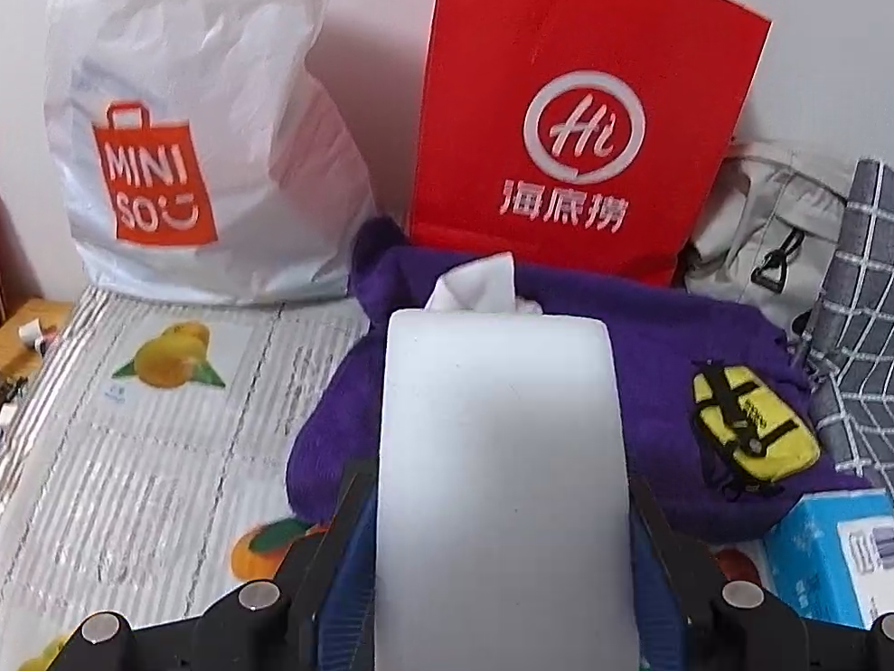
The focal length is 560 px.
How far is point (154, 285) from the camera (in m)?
0.363
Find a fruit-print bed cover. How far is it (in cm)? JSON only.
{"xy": [164, 443], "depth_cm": 30.3}
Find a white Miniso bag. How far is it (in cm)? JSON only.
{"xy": [192, 81], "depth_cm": 24.1}
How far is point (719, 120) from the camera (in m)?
0.357
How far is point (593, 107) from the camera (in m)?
0.350
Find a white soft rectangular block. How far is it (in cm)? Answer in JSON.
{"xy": [499, 425], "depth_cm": 11.4}
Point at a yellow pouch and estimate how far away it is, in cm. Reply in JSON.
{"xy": [752, 430], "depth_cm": 36.6}
